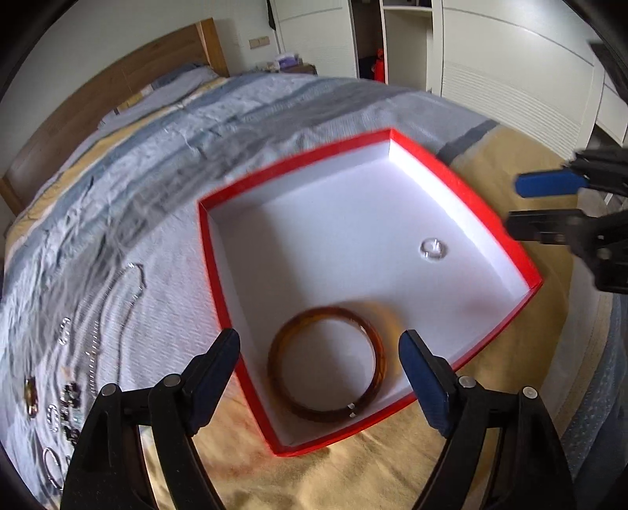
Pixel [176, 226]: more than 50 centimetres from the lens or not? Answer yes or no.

No.

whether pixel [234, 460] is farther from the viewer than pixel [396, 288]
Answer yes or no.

No.

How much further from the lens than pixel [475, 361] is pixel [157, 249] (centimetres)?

9.8 centimetres.

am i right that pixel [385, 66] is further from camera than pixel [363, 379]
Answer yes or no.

Yes.

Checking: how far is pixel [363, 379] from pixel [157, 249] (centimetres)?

24.2 centimetres.

